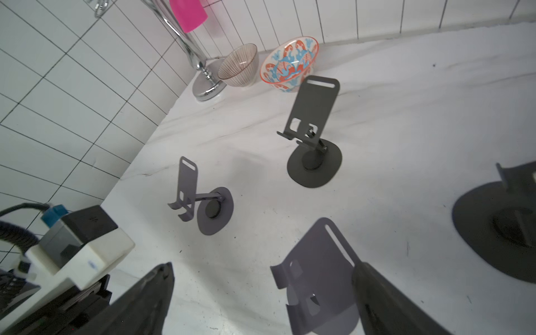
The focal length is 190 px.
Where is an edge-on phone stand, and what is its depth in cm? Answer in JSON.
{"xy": [216, 206], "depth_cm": 35.1}
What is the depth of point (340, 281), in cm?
14.0
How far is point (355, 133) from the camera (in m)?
0.294
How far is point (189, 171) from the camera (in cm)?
29.0
